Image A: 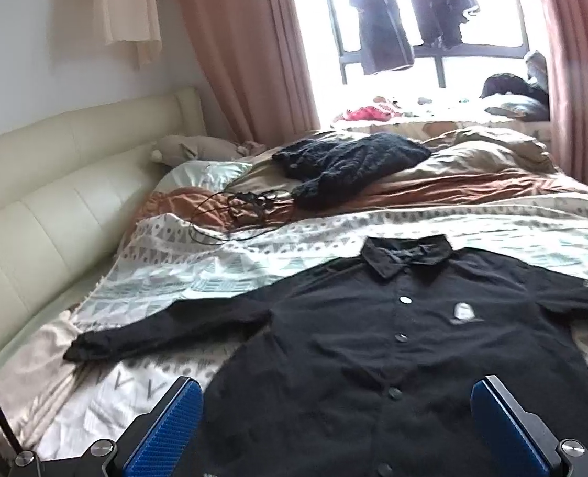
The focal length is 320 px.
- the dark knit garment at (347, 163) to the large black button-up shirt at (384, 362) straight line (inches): 31
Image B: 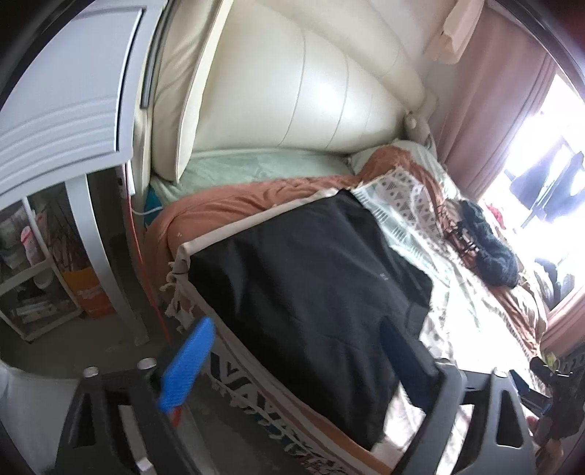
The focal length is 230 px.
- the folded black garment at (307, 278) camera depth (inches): 9
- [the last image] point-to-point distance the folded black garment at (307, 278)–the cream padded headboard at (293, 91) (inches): 18
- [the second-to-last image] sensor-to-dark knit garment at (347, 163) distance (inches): 41
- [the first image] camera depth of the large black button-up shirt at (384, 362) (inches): 14
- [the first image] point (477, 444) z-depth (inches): 9
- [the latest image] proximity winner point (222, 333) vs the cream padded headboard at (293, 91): point (222, 333)
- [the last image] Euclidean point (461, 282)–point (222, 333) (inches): 30
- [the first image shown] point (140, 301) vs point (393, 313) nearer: point (393, 313)
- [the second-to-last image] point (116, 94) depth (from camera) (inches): 55
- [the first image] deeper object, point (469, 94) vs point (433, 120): point (469, 94)
